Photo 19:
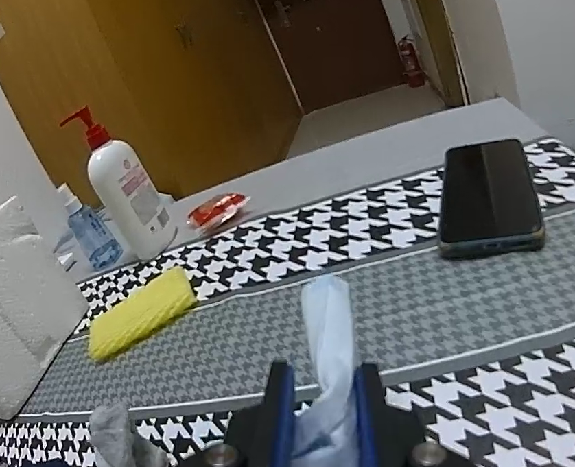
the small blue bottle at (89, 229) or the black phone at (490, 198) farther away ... The small blue bottle
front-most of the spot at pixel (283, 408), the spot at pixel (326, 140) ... The spot at pixel (283, 408)
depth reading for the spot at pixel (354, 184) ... 432 millimetres
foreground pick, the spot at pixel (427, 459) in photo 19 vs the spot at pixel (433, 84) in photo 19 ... The spot at pixel (427, 459) in photo 19
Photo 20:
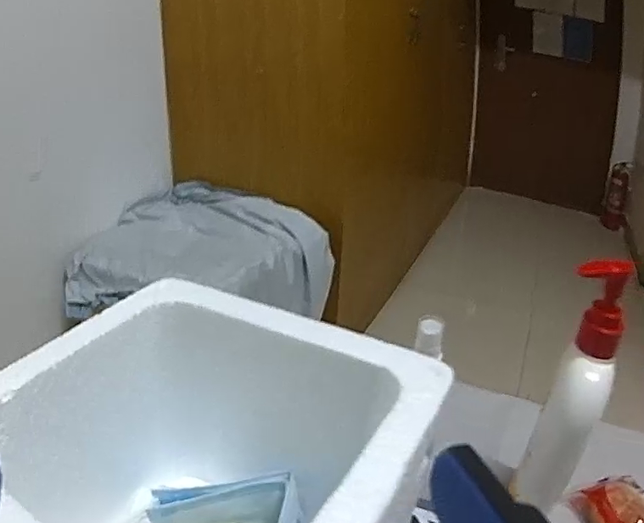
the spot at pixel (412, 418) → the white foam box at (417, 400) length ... 12 millimetres
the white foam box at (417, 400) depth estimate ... 206 millimetres
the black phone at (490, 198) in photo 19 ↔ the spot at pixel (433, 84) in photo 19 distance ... 3117 millimetres
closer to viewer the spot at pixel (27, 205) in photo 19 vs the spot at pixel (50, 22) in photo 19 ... The spot at pixel (50, 22) in photo 19
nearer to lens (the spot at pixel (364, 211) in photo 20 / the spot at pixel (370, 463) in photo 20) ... The spot at pixel (370, 463) in photo 20
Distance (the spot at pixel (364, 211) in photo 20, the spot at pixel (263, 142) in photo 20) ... 387 millimetres
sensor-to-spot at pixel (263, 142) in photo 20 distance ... 1457 millimetres
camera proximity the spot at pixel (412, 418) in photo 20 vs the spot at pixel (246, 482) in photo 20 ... The spot at pixel (412, 418) in photo 20
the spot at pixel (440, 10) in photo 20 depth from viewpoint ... 2200 millimetres
